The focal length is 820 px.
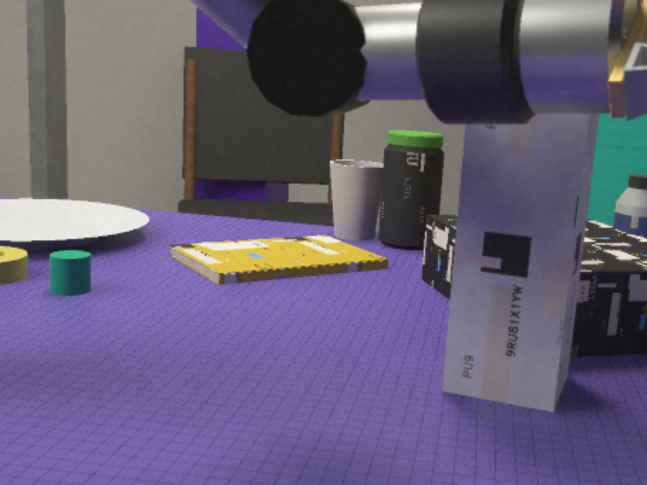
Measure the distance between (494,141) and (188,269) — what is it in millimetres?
394

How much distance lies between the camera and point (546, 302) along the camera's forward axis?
1.529 ft

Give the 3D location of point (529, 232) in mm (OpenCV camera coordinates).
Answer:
(118, -6, 464)

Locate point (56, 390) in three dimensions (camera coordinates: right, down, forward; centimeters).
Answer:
(-15.1, 8.4, 48.4)

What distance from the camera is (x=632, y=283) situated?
1.888 ft

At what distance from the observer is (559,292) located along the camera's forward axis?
46.2cm

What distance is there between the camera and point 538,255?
1.521 feet

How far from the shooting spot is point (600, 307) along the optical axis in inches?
22.58

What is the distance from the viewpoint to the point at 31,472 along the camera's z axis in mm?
388

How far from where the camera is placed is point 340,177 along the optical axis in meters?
0.938

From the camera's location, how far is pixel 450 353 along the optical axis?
0.495m
